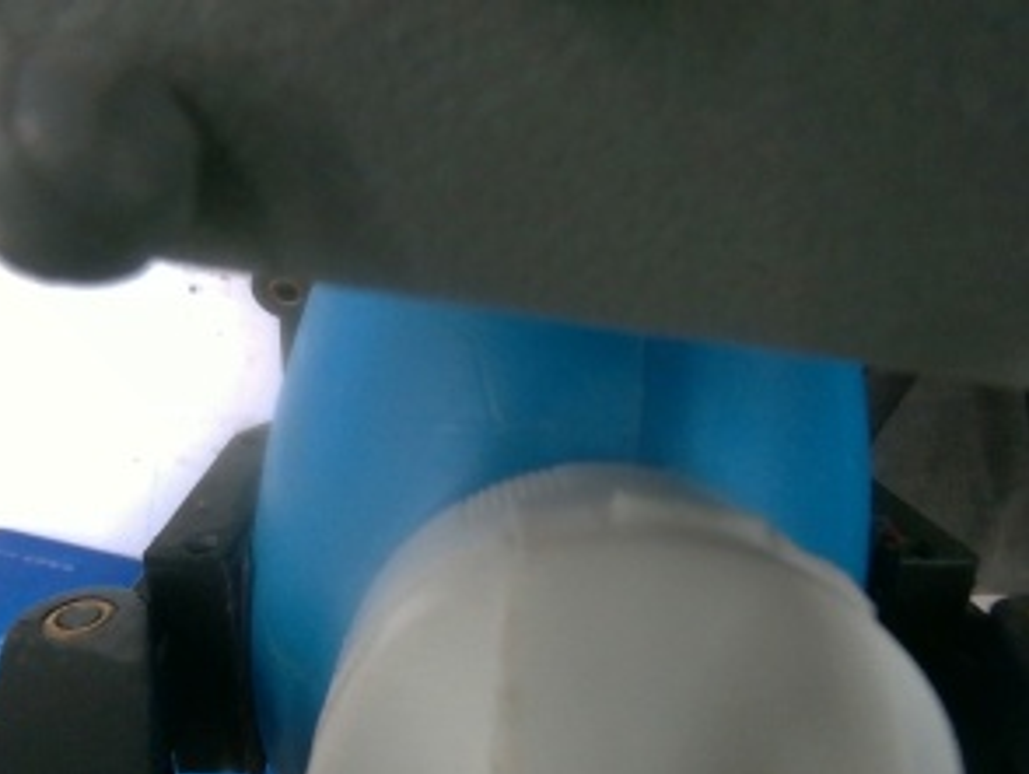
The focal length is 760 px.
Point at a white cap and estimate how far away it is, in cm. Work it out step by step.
Pixel: (624, 674)
Endpoints: (344, 653), (901, 653)
Size in pixels = 901 - 344 = 557 px
Real size: about 4.5 cm
Depth = focal length * real size / size in pixels = 760 * 4.5 / 557 = 6.1 cm
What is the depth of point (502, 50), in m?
0.047
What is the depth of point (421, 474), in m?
0.076
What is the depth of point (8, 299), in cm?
37.9
